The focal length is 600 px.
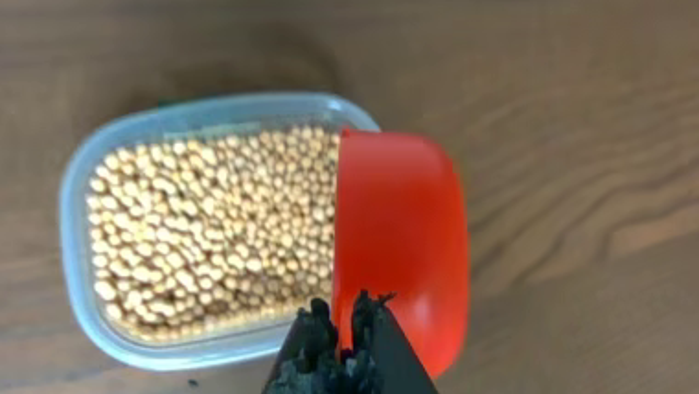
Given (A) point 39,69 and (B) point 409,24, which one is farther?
(B) point 409,24

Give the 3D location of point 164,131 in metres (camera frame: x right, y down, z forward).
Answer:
(-0.089, -0.032, 0.283)

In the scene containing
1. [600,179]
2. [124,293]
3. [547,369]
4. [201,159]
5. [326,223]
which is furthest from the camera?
[600,179]

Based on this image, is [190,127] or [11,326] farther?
[11,326]

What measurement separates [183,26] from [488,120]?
0.209 metres

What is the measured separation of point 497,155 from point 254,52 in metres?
0.175

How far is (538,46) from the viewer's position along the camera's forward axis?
0.427m

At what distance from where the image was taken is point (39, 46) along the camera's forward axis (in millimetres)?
331

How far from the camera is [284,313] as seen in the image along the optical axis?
0.999 ft

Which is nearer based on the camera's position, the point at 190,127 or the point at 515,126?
the point at 190,127

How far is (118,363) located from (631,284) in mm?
332

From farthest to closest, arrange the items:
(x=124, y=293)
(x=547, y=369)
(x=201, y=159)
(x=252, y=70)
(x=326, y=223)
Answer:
(x=547, y=369), (x=252, y=70), (x=326, y=223), (x=201, y=159), (x=124, y=293)

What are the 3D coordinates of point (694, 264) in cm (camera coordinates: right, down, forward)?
(24.5, 4.7, 43.6)

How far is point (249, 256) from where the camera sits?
309mm

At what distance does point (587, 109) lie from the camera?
1.413 feet

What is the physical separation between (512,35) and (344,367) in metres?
0.385

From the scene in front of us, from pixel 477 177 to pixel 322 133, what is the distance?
0.127 m

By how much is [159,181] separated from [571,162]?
0.920 feet

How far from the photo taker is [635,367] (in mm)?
410

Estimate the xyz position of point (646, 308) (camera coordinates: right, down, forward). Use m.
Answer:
(0.202, 0.075, 0.420)

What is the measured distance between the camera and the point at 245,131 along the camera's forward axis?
0.304 meters

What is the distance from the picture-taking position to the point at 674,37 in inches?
18.28

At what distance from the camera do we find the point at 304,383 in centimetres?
7.8
